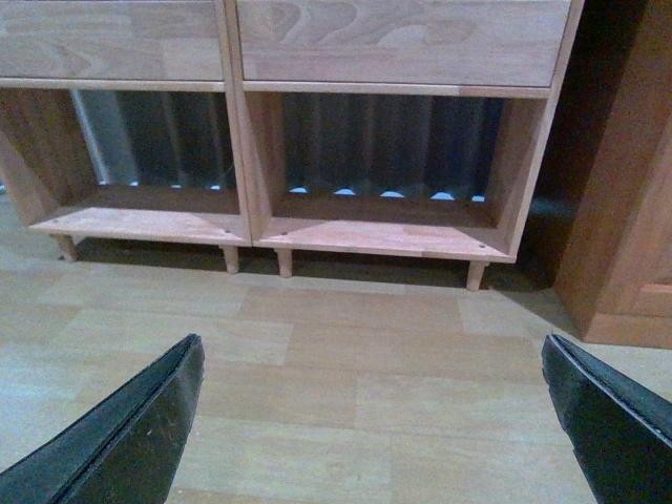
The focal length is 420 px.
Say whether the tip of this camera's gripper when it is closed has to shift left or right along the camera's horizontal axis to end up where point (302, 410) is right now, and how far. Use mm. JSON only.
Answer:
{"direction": "left", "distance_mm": 64}

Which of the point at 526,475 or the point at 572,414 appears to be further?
the point at 526,475

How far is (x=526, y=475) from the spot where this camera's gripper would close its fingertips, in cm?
65.3

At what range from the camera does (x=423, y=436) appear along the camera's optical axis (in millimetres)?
667

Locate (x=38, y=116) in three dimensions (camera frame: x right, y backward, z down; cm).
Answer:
(-72.7, -101.0, -34.4)

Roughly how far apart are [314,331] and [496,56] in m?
0.617

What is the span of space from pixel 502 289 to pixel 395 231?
291 millimetres

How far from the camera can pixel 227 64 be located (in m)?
0.760

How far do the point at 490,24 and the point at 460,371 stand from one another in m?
0.611

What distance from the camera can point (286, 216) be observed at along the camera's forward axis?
43.98 inches

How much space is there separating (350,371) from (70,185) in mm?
930

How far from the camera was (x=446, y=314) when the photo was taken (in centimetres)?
91.2

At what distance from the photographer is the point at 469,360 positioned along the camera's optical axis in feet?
2.625

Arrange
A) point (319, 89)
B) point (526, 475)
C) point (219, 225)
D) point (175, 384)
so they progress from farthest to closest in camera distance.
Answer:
point (219, 225) > point (319, 89) > point (526, 475) > point (175, 384)

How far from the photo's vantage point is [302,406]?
71.4cm

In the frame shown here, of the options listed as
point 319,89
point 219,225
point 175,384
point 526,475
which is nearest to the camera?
point 175,384

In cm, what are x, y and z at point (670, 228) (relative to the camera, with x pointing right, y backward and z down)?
(56.8, -70.3, -4.8)

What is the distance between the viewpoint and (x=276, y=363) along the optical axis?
795mm

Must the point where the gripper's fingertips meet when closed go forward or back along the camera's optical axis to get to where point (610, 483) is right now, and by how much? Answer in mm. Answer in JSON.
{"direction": "back", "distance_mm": 21}

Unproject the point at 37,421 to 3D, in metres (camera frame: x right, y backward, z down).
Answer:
(-0.493, -0.683, 0.272)

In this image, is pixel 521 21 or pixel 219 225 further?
pixel 219 225

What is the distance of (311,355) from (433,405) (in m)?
0.244

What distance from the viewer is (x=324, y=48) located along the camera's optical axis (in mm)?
755

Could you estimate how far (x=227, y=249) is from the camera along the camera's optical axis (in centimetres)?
100.9

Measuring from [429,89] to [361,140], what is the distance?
16.01 inches

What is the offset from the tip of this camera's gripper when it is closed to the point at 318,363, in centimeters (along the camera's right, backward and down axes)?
(-4.0, -69.5, 18.1)

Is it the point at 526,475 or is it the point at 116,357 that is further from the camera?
the point at 116,357
